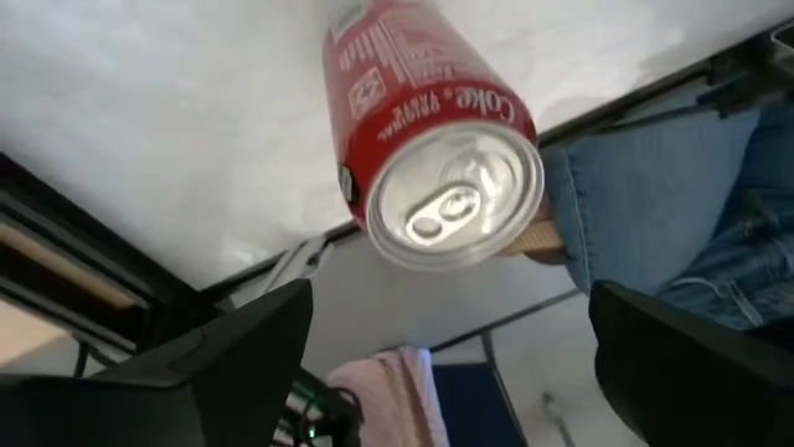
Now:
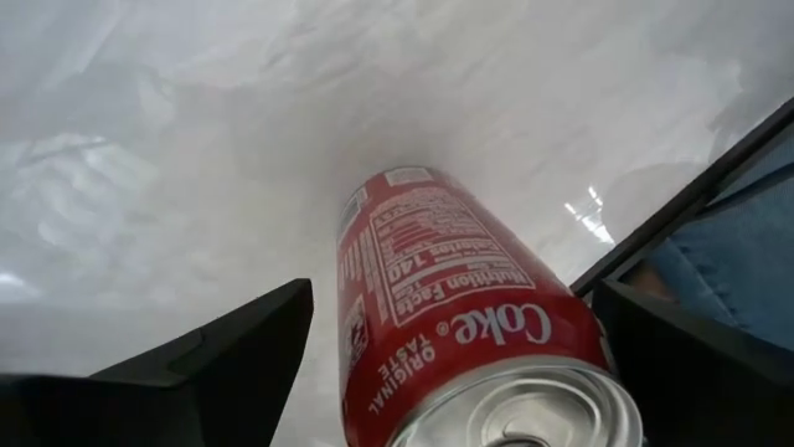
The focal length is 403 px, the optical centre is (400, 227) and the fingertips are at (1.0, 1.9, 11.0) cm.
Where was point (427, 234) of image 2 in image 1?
[434, 38]
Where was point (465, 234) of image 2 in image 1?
[460, 46]
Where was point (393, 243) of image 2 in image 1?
[406, 38]
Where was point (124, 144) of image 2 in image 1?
out of view
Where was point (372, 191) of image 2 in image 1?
[378, 2]
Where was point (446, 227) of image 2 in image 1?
[446, 38]
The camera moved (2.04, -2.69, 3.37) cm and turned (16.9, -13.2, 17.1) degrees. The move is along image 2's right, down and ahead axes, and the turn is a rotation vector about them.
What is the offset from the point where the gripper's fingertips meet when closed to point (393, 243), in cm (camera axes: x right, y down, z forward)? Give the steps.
Same point in image 1: (406, 38)
Lens distortion: small
Without the rotation = (406, 38) rotated by (-16.9, 13.2, -17.1) degrees = (460, 159)
Shift in y = 159 − 243 = -84 px
Pixels from centre = 159 − 227 = -68 px
Depth = (focal length × move down − pixels from centre × move ahead) ÷ shift = (403 × (-2.69) − (-68) × 3.37) ÷ (-84) = (-1084.07 − (-229.16)) ÷ (-84) = -854.91 ÷ (-84) = 10.2 cm
Right of the camera = (x − centre x) × depth ÷ focal length = (393 − 400) × 10.2 ÷ 403 = -0.2 cm
Down from the camera = (y − centre y) × depth ÷ focal length = (243 − 227) × 10.2 ÷ 403 = 0.4 cm
From the fingertips = (right, down, depth) − fingertips = (-0.2, 0.4, 10.2) − (1.0, 1.9, 11.0) = (-1.2, -1.5, -0.8) cm
Between the fingers? maybe
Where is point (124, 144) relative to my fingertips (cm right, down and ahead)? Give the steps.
Same point in image 1: out of view, so can't triangulate
Estimated depth ≈ 15.1 cm
Right of the camera ≈ -10.5 cm
Down from the camera ≈ -3.1 cm
From the fingertips = (right, down, depth) − fingertips = (-10.5, -3.1, 15.1) − (1.0, 1.9, 11.0) = (-11.5, -5.0, 4.1) cm
Between the fingers? no
